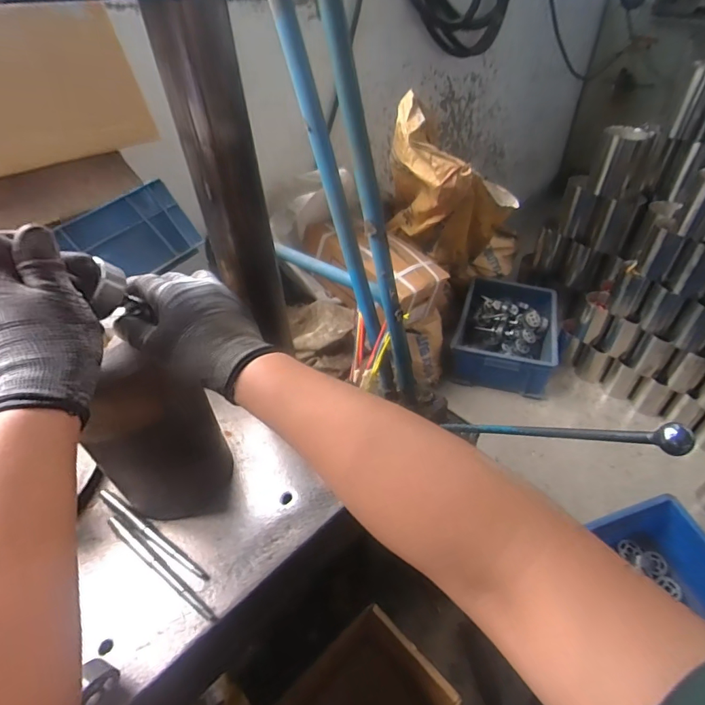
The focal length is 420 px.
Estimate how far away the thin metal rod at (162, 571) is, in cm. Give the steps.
Opposite edges: (112, 516), (216, 620)
Actual span ~ 17.0 cm
Apparent span = sqrt((216 - 112)**2 + (620 - 516)**2) = 147 px
Depth = focal length * actual span / apparent span = 420 * 17.0 / 147 = 48.6 cm
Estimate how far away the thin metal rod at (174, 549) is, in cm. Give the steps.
Opposite edges: (100, 490), (209, 577)
Actual span ~ 17.0 cm
Apparent span = sqrt((209 - 100)**2 + (577 - 490)**2) = 139 px
Depth = focal length * actual span / apparent span = 420 * 17.0 / 139 = 51.4 cm
